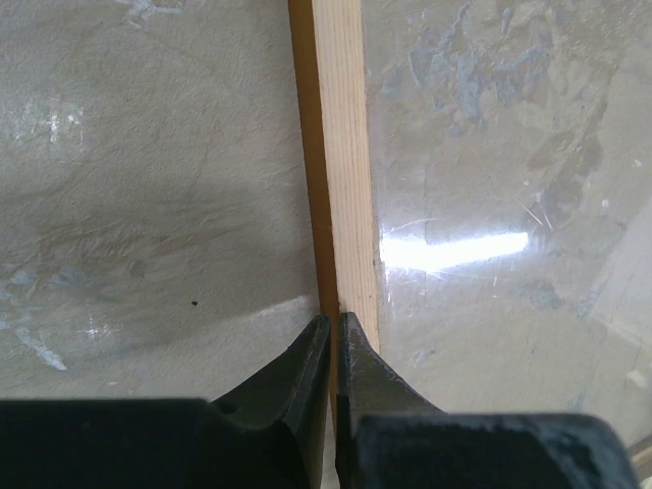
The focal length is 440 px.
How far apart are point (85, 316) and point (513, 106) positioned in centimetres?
17.4

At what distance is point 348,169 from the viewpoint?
0.144 metres

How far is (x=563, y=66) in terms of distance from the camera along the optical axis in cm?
17.8

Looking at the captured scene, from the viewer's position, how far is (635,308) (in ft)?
0.822

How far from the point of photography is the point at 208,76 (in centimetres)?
13.1

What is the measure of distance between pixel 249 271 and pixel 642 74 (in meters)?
0.203

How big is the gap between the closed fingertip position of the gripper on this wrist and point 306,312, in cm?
2.2

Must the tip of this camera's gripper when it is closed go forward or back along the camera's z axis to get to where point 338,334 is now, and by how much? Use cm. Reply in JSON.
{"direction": "back", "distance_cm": 1.9}

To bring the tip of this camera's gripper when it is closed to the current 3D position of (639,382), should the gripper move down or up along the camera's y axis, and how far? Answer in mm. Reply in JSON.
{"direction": "down", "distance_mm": 67}

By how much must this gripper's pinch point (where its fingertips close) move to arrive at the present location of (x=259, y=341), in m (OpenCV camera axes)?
(-0.028, 0.009, 0.015)

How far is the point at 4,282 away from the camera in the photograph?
0.420ft

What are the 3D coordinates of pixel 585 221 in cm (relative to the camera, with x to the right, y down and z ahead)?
(13.1, -1.2, 21.1)

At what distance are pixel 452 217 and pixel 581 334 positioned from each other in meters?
0.126

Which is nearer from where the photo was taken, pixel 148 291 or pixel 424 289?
pixel 148 291

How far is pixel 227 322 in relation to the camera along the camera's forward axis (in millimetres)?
156

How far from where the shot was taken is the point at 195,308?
0.150 metres

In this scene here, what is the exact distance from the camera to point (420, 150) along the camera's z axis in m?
0.164

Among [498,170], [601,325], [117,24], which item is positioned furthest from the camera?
[601,325]

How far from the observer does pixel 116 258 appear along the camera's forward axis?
137mm

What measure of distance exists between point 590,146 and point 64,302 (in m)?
0.221

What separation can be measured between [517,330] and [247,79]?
17.3 cm

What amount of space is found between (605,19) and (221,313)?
0.199 m

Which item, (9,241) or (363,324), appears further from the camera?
(363,324)

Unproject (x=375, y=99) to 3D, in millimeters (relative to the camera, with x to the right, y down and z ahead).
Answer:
(17, -50, 152)

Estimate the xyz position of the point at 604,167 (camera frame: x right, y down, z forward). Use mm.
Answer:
(137, -38, 205)

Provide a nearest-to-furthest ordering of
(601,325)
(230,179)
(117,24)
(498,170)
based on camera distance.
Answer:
(117,24)
(230,179)
(498,170)
(601,325)
